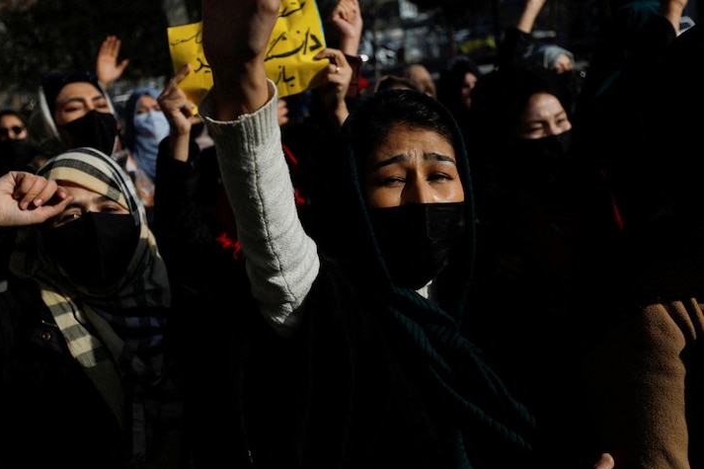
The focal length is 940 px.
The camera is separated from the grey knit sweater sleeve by 0.90m.
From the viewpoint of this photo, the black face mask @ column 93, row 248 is 1.24m away.
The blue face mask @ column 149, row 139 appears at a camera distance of 2.29m.
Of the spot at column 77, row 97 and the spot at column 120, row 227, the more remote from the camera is the spot at column 77, row 97.
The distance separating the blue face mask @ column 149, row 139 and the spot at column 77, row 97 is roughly 0.37m.
